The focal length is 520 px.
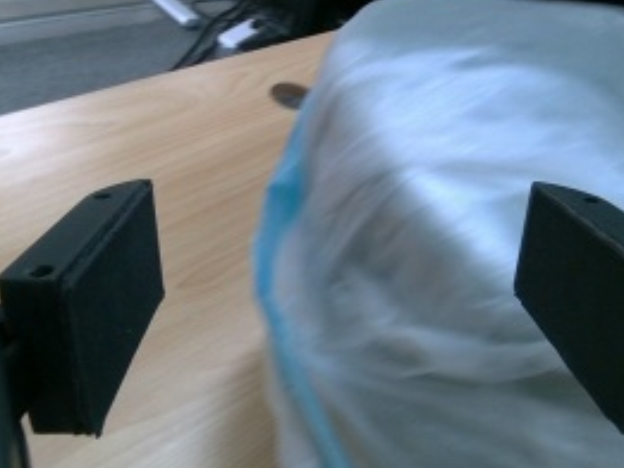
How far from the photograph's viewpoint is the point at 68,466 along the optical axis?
249 millimetres

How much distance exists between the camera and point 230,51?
5.722 ft

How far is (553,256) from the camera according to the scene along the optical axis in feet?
0.310

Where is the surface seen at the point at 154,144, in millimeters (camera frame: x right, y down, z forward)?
(-128, -73, 418)

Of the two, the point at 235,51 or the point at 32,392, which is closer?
the point at 32,392

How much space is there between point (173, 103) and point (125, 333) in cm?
40.6

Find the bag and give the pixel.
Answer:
(520, 120)

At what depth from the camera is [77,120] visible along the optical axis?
1.370ft

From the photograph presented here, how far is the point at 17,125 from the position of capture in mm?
397

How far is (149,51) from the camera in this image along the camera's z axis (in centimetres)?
164.7

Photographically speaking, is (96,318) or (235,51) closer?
(96,318)

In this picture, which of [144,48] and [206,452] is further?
[144,48]

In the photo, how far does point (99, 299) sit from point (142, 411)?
8.61 inches

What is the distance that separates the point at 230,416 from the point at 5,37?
164.0 cm

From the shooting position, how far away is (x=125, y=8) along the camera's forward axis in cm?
176.9

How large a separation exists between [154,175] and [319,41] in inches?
12.22

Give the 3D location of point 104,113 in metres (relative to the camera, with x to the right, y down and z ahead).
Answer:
(-0.174, -0.101, 0.432)

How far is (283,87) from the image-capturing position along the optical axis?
0.525 m
